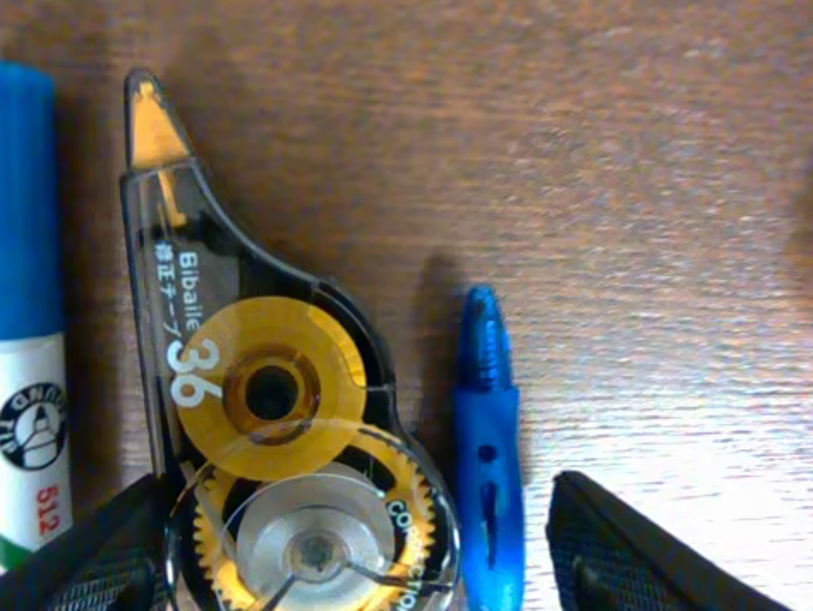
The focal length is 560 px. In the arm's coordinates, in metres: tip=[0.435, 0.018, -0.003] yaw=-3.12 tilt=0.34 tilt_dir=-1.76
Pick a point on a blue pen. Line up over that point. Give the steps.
Blue pen: pixel (489, 459)
Going straight down, the gripper lands at: (364, 500)
Error right in the picture: about 0.022 m
Error up in the picture: about 0.007 m
Picture right, in the arm's axes = (cos(yaw), sin(yaw)) = (cos(-3.12), sin(-3.12)) = (-1.000, -0.022)
Picture up, in the arm's axes = (-sin(yaw), cos(yaw)) = (0.022, -1.000)
Move = error right * picture right + error up * picture up = 0.022 * (-1.000, -0.022) + 0.007 * (0.022, -1.000) = (-0.022, -0.007) m
Target = tip + move = (0.435, 0.018) + (-0.022, -0.007) = (0.413, 0.011) m
Length of the move = sqrt((-0.022)^2 + (-0.007)^2) = 0.023 m
Lined up to begin with (within 0.02 m)? 0.023 >= 0.02, so no
